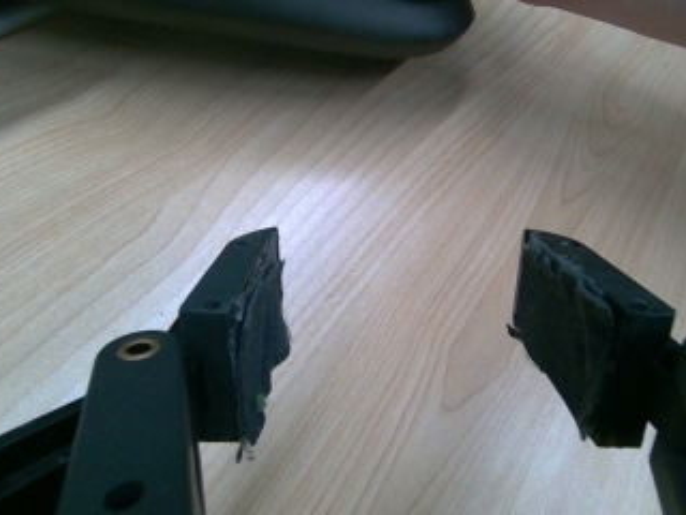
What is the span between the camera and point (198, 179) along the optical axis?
0.611ft

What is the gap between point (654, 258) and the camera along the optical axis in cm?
22.6

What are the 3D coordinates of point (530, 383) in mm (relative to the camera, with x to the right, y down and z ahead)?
(73, 49, 179)

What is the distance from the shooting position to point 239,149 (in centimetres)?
19.8

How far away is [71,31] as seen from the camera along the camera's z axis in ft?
0.676

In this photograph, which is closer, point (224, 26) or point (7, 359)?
point (7, 359)

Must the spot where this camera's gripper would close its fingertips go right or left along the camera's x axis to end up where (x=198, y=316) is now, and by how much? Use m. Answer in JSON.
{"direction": "left", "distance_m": 0.035}

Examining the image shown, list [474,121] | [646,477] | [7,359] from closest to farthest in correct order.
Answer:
[7,359]
[646,477]
[474,121]

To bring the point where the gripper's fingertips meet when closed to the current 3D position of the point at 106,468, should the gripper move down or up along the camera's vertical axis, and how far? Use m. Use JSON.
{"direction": "down", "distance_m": 0.017}

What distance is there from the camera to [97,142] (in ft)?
0.601

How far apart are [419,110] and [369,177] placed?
5.5 cm

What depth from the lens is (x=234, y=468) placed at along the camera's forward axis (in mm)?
142

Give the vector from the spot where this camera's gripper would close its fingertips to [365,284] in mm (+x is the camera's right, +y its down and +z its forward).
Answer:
(-4, 4, 70)

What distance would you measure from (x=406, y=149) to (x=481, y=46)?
105 millimetres

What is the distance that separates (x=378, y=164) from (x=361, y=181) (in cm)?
1.4

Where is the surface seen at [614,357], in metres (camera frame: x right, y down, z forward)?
(0.044, 0.016, 0.073)

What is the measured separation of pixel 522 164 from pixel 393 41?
8.8 centimetres

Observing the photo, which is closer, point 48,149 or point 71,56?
point 48,149

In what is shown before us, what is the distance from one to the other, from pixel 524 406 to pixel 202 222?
141 mm

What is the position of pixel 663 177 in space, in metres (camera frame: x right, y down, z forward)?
(0.182, -0.046, 0.258)

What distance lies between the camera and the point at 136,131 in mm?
190

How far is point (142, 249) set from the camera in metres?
0.167

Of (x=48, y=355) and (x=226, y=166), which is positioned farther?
(x=226, y=166)

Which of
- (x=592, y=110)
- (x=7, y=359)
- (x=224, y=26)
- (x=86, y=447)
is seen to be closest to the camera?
(x=86, y=447)

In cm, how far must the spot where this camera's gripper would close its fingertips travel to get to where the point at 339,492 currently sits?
7.7

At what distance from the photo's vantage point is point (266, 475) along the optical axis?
143mm

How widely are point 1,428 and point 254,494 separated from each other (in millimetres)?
75
